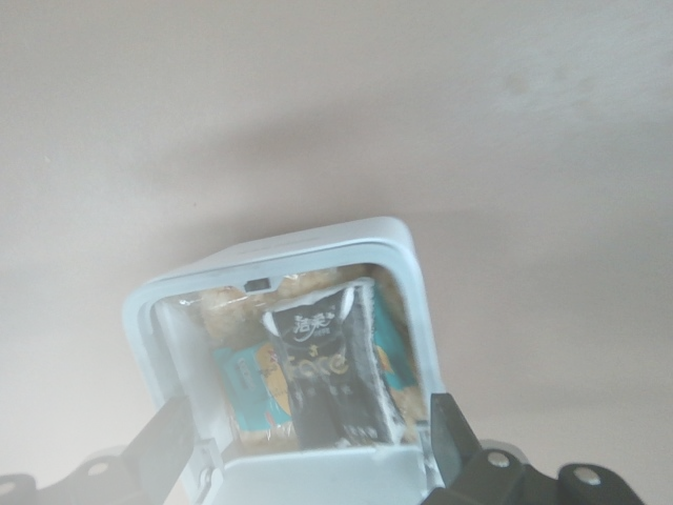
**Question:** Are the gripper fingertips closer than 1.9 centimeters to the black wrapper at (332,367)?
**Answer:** No

